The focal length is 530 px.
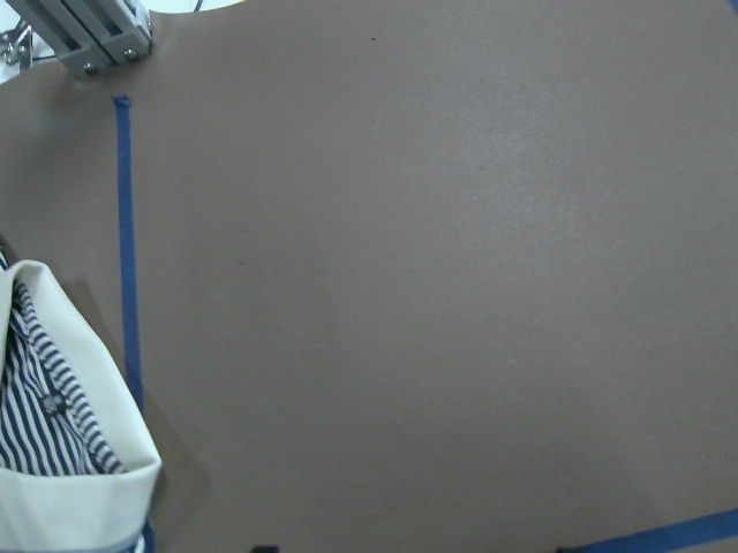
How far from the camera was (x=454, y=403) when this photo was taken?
0.869 ft

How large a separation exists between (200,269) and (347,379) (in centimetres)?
11.7

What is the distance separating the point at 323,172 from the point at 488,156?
10.0 cm

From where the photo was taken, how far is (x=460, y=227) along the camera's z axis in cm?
29.9

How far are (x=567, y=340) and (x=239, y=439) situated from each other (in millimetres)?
176

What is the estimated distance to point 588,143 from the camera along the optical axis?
0.303 m

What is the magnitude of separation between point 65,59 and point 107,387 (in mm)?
245

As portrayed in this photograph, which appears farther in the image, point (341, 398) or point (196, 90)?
point (196, 90)

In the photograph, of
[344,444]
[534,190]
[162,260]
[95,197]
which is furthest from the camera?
[95,197]

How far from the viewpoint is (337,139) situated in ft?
1.111

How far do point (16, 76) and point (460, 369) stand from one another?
41.3 cm

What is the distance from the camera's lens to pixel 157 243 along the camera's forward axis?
0.337 m

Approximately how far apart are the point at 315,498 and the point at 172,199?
0.679 ft

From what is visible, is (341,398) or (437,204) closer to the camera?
(341,398)

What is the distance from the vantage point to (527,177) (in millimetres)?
303

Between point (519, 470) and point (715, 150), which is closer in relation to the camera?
point (519, 470)

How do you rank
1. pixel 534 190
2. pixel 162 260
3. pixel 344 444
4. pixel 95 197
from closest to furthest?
pixel 344 444 < pixel 534 190 < pixel 162 260 < pixel 95 197

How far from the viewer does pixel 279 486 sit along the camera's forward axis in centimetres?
26.7

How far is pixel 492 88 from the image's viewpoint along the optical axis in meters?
0.330

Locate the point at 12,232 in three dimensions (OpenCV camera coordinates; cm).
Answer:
(-24.6, -2.9, 36.5)

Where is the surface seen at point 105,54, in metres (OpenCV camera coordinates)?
(-0.193, -0.160, 0.387)

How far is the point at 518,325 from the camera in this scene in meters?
0.273

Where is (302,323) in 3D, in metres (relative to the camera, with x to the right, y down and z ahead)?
(-0.038, 0.027, 0.297)
